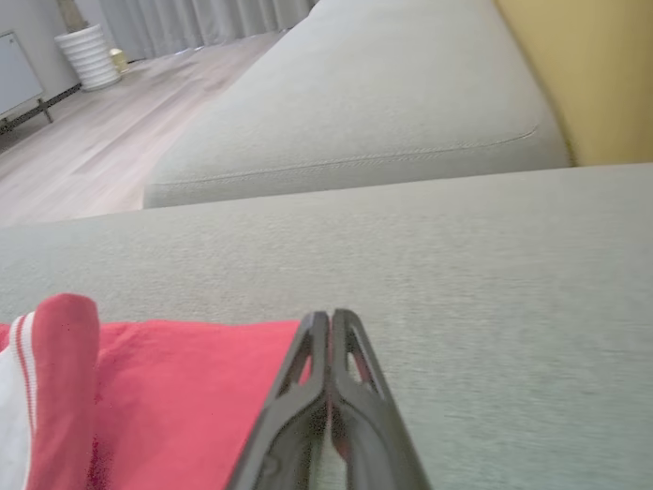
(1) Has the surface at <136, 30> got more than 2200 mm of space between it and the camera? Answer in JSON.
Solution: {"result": true}
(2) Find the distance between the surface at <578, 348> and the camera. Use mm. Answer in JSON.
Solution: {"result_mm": 204}
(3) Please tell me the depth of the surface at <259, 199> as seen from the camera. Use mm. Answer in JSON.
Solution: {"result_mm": 436}
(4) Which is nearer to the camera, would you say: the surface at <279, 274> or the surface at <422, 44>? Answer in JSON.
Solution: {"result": "surface at <279, 274>"}
